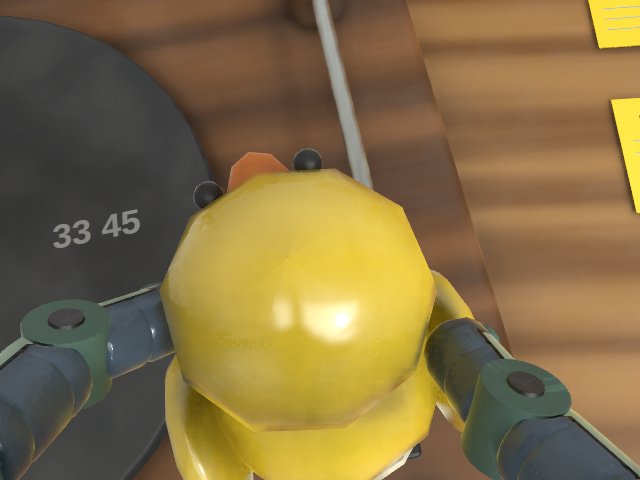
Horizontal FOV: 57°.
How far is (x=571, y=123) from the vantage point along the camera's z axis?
1.202 ft

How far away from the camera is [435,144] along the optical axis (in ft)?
0.933

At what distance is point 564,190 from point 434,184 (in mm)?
118

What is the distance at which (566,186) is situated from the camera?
1.157 ft

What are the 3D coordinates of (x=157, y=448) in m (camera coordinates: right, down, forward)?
(-0.067, 0.086, 0.243)

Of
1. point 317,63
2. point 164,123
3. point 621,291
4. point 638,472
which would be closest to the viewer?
point 638,472

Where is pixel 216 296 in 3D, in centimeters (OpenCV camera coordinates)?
(-1.3, 0.7, 7.1)

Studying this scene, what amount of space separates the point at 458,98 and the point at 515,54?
5.0 cm

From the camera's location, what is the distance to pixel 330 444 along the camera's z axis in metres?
0.097

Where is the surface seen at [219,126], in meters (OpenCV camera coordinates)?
(-0.050, -0.057, 0.296)

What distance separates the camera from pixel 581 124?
14.39 inches

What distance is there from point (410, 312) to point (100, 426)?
0.659ft

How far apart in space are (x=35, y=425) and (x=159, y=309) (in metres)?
0.023

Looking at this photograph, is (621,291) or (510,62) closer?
(621,291)

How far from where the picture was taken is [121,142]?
281mm

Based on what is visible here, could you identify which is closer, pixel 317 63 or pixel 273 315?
pixel 273 315

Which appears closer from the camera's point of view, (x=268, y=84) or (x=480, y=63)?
(x=268, y=84)

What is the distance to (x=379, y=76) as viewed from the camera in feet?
0.982

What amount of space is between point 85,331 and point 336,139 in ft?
0.744

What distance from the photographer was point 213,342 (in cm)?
7.2

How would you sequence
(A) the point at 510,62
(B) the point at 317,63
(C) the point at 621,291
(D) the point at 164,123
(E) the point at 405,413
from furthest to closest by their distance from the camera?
(A) the point at 510,62, (C) the point at 621,291, (B) the point at 317,63, (D) the point at 164,123, (E) the point at 405,413

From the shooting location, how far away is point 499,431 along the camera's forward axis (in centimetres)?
7.2

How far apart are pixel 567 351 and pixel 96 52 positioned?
0.294 meters
